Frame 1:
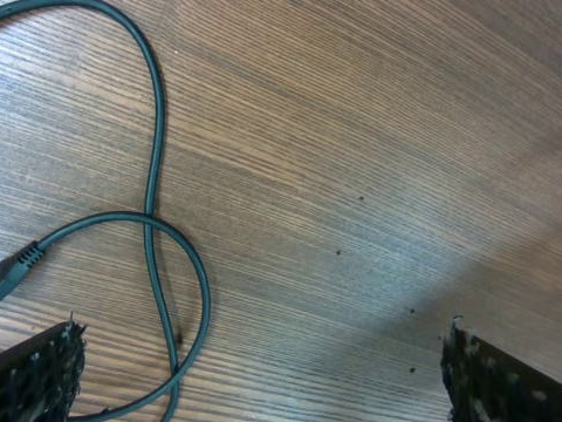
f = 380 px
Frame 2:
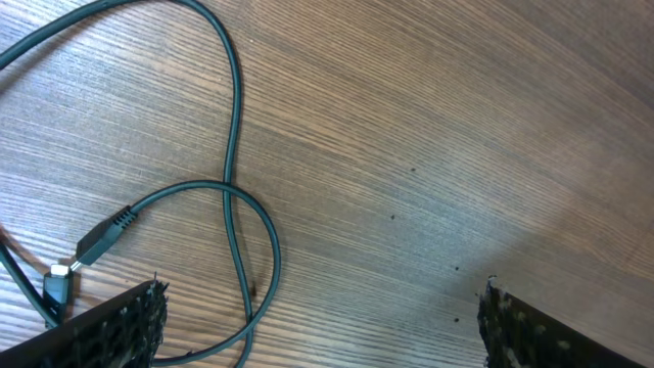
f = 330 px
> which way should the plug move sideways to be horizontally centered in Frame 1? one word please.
right
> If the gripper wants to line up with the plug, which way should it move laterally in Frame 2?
left
